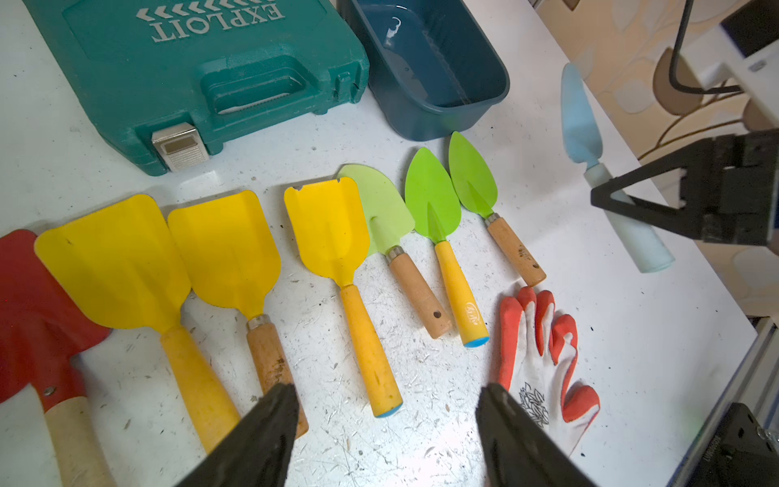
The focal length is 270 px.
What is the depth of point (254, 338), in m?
0.21
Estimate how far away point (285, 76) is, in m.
0.28
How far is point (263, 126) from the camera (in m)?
0.27
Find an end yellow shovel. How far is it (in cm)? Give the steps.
Pixel: (112, 257)
Opposite edges: (86, 216), (225, 389)
Size in pixels = sqrt((225 - 86)**2 + (389 - 216)**2) = 222 px
True size ~ 15.8 cm
Depth = focal length * true size / size in pixels = 270 * 15.8 / 222 = 19.2 cm
